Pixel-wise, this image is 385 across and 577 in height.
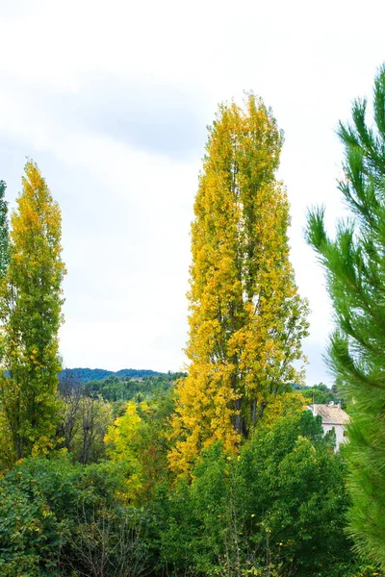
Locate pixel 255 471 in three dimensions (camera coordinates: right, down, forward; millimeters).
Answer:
(969, 2818, 8500)

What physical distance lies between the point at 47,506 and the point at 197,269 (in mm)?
5862

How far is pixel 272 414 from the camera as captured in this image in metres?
11.1

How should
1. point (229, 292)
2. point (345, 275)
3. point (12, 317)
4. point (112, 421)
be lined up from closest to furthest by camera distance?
point (345, 275)
point (229, 292)
point (12, 317)
point (112, 421)

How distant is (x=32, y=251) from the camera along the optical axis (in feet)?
54.7

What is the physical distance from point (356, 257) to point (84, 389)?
2331 cm

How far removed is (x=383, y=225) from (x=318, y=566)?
251 inches

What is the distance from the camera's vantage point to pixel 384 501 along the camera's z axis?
4770 mm

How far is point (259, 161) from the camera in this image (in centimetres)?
1198

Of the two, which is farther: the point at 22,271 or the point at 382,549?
the point at 22,271

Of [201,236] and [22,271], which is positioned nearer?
[201,236]

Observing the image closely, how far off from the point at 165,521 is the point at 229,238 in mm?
5604

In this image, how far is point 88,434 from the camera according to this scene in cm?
2327

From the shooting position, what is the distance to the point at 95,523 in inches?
327

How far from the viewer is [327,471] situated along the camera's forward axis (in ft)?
28.4

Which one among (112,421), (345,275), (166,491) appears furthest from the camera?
(112,421)

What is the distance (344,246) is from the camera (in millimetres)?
4465

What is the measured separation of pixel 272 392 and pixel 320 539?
3.45 metres

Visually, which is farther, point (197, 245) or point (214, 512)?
point (197, 245)

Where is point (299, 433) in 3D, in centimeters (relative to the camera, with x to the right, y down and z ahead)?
(180, 243, 928)

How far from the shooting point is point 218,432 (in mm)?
10922

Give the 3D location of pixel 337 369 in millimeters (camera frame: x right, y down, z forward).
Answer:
(1237, 694, 4723)

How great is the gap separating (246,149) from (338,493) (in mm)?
7202
